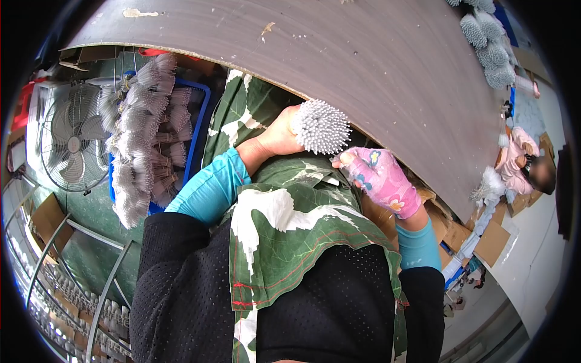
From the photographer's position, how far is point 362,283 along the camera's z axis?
17.3 centimetres

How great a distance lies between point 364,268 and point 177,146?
0.704 m

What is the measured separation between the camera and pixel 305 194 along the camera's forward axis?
0.250 metres

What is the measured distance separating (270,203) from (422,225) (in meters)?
0.222

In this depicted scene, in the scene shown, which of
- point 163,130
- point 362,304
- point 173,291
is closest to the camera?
point 173,291

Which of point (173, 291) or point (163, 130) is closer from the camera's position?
point (173, 291)

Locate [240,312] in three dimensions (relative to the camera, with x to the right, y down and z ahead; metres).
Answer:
(-0.038, 0.098, 0.124)

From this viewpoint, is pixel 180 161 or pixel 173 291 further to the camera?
pixel 180 161

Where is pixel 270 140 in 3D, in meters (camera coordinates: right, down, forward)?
(-0.027, -0.083, 0.289)

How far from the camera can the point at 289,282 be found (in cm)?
14.0

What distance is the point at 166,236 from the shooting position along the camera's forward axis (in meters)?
0.199

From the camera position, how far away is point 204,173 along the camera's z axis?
0.277 m

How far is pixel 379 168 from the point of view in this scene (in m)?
0.218

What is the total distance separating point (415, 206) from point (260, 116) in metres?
0.291

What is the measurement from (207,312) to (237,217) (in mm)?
98

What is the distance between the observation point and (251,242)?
0.163 meters

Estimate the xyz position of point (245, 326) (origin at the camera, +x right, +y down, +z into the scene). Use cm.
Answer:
(-3.4, 10.8, 11.8)

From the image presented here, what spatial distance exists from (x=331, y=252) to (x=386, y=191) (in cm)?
10.6

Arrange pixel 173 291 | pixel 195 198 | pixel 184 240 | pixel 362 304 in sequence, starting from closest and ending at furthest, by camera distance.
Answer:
pixel 173 291
pixel 362 304
pixel 184 240
pixel 195 198

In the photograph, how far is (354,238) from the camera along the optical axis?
0.144 metres

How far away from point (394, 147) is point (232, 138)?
11.83 inches

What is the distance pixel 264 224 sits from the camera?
6.99 inches

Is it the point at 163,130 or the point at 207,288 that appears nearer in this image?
the point at 207,288
